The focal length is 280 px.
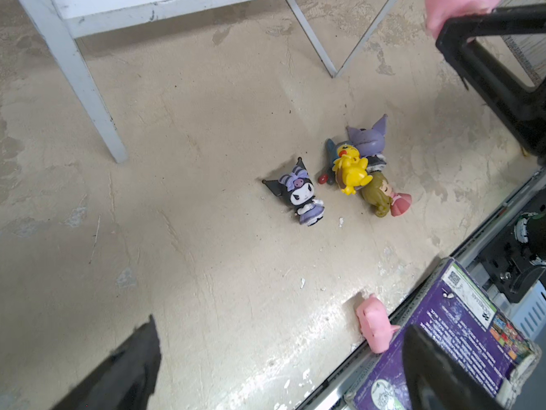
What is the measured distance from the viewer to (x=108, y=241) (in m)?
0.26

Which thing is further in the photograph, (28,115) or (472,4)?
(28,115)

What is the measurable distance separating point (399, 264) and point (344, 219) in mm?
86

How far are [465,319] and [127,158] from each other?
39.1 cm

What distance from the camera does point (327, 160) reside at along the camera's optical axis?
34.2 centimetres

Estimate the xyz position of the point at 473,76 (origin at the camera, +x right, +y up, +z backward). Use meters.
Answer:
(0.112, 0.067, -0.146)

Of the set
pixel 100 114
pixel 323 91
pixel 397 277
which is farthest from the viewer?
pixel 323 91

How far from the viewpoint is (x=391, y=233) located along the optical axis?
0.34 m

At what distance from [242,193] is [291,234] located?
0.07 metres

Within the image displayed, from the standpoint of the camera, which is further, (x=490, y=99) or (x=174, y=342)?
(x=174, y=342)

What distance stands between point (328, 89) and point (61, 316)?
362 mm

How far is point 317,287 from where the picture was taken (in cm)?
30.4

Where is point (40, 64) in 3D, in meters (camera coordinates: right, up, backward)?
(-0.233, 0.133, -0.279)

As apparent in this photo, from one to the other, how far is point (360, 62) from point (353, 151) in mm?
170

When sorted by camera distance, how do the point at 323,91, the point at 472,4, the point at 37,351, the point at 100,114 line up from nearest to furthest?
the point at 472,4, the point at 100,114, the point at 37,351, the point at 323,91

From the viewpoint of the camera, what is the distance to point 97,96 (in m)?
0.18

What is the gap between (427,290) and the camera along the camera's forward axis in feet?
1.05

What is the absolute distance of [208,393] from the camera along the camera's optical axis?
25.9 cm

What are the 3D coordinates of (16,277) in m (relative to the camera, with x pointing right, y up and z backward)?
(-0.209, -0.054, -0.241)

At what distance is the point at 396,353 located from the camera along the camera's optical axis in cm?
29.0

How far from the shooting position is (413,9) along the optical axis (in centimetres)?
45.7

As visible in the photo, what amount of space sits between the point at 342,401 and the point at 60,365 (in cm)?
25.2
